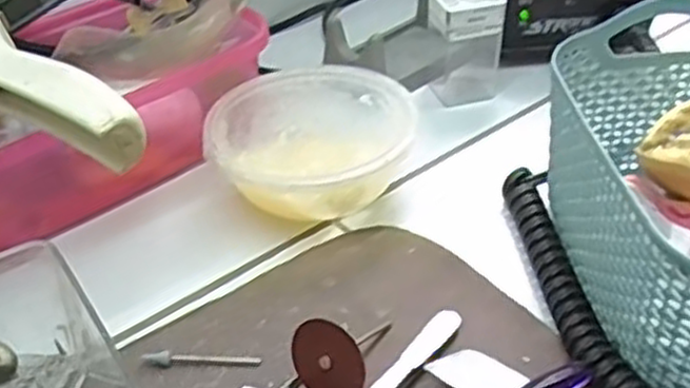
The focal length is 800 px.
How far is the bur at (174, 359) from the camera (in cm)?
32.4
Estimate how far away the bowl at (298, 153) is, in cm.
40.6
